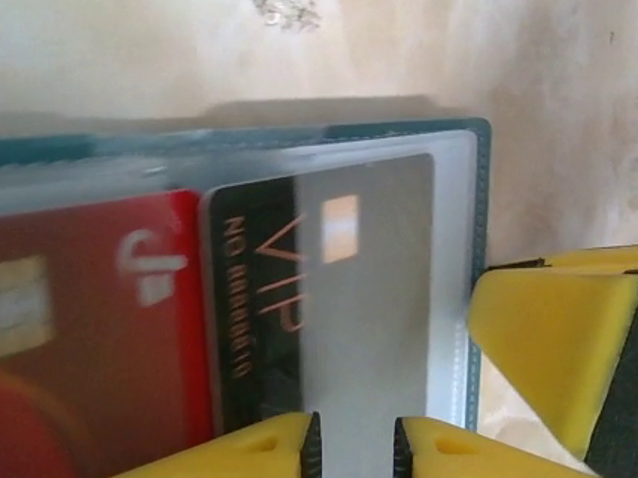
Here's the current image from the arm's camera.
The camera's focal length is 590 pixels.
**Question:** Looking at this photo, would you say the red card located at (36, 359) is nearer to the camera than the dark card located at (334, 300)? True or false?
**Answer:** true

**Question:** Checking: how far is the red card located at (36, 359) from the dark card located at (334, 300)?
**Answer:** They're about 2.2 inches apart.

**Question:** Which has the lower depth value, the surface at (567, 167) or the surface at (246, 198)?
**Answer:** The nearer one is the surface at (246, 198).

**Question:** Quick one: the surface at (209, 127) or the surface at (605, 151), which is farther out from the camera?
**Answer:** I think the surface at (605, 151).

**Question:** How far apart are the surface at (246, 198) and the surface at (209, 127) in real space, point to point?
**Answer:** ~0.5 inches

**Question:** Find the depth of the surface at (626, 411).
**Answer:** It's roughly 4.0 inches from the lens.

